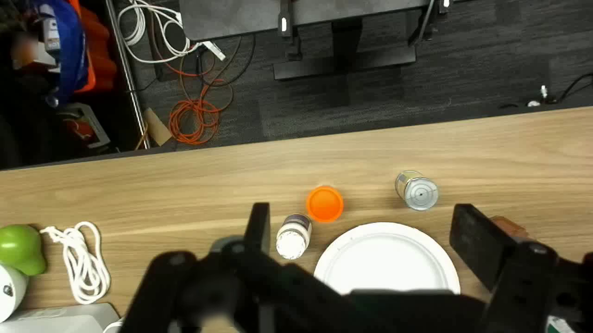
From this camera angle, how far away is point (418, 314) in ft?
0.289

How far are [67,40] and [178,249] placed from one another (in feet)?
3.884

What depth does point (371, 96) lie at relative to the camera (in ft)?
4.994

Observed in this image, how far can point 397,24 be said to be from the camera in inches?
56.99

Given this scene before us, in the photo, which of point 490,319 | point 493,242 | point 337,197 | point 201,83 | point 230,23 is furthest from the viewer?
point 201,83

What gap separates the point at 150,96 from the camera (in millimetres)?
1662

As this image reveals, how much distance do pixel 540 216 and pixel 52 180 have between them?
78.3 cm

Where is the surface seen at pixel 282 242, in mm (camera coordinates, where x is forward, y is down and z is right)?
(447, 98, -21)

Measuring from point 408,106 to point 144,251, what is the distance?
4.131 ft

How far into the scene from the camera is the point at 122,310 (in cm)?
60.1

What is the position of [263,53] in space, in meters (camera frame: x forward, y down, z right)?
(1.568, -0.533, -0.162)

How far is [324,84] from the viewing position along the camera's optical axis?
1548 mm

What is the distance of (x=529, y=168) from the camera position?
0.487m

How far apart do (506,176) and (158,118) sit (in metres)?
1.564

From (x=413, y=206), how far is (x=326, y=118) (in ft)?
3.766

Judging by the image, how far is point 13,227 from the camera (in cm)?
57.2

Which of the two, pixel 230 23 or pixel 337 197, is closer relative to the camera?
pixel 337 197

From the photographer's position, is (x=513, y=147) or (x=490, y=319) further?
(x=513, y=147)

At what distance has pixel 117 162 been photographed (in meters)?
0.566

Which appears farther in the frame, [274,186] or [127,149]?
[127,149]

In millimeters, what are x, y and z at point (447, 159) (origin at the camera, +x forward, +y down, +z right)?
(500, -14, 219)

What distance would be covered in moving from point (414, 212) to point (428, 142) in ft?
0.357

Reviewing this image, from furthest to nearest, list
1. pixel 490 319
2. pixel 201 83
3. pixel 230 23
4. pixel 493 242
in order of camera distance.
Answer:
pixel 201 83 → pixel 230 23 → pixel 493 242 → pixel 490 319
